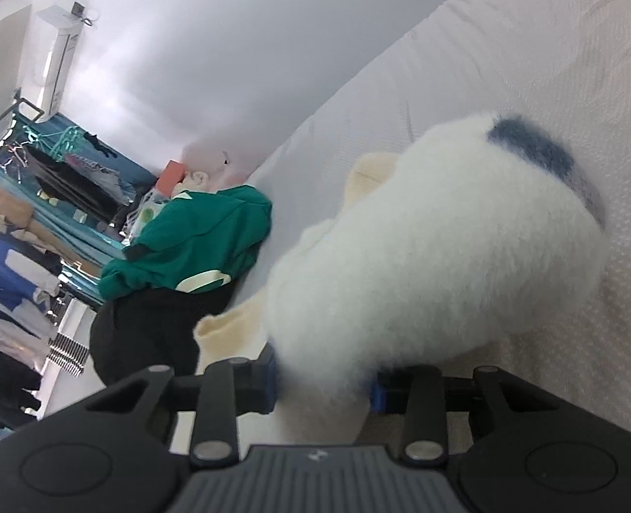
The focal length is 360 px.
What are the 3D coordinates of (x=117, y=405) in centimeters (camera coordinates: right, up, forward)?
(-4.9, -3.6, 7.3)

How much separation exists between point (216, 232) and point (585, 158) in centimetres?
65.9

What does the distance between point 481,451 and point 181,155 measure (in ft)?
8.00

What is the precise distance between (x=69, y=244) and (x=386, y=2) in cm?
187.5

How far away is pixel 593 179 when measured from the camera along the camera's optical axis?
17.8cm

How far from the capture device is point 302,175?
70.3 centimetres

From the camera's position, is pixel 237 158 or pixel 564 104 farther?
pixel 237 158

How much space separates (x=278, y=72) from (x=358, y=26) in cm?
47.9

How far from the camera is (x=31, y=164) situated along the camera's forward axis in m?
1.46

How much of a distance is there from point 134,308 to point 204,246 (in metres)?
0.20

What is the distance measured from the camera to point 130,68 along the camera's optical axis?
5.557 ft

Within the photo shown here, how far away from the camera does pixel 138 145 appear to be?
85.59 inches

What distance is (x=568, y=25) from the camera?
0.25 meters

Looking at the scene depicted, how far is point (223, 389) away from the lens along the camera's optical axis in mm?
80

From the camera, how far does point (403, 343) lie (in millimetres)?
93

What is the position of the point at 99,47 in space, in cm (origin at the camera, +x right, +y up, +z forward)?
(-127.2, 123.3, 157.1)

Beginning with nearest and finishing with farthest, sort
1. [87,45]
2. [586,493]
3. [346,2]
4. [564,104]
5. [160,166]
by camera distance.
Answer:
1. [586,493]
2. [564,104]
3. [346,2]
4. [87,45]
5. [160,166]

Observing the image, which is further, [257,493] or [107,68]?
[107,68]

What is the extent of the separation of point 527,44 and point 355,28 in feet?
4.49

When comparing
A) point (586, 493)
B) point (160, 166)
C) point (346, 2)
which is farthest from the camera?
point (160, 166)

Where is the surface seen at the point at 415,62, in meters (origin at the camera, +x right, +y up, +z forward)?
(0.164, 0.322, 0.518)

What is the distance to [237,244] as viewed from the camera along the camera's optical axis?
0.72 m

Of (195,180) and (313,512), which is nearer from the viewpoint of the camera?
(313,512)
